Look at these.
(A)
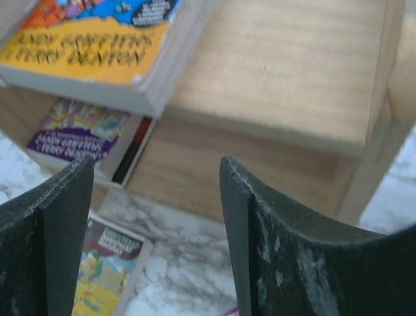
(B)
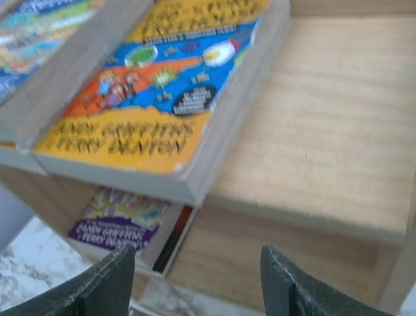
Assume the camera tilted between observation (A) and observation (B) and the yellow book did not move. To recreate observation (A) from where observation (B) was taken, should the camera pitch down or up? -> down
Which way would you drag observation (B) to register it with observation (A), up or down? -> up
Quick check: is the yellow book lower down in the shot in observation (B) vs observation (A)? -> yes
